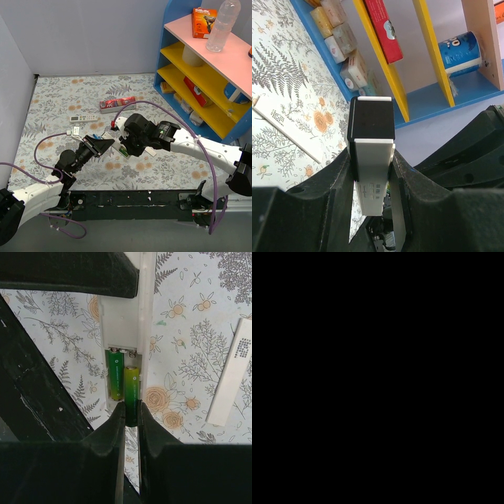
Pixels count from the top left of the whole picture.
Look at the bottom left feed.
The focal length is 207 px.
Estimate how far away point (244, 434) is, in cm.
30.4
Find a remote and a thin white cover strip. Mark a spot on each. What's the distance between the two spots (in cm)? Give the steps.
Remote: at (121, 320), depth ≈ 11.6 cm
Thin white cover strip: at (233, 378), depth ≈ 28.1 cm
Difference across the image ≈ 14.6 cm
Depth difference = 28.1 − 11.6 = 16.5 cm
Distance = √(difference across the image² + depth difference²) = √(14.6² + 16.5²) = 22.0 cm
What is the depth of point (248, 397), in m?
0.29
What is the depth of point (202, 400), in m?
0.30
